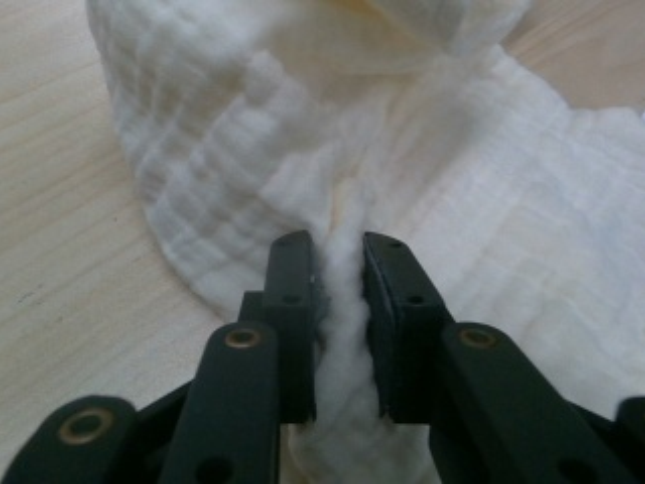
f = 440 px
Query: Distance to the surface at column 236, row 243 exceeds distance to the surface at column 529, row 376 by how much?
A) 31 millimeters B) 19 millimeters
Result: A)
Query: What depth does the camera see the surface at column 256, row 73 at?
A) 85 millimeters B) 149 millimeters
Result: A)
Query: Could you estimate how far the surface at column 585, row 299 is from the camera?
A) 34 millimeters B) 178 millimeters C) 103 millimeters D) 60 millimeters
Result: C)
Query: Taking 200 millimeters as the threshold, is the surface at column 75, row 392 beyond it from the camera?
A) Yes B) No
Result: B)
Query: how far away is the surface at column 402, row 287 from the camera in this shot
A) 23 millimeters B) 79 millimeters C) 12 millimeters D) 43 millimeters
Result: B)
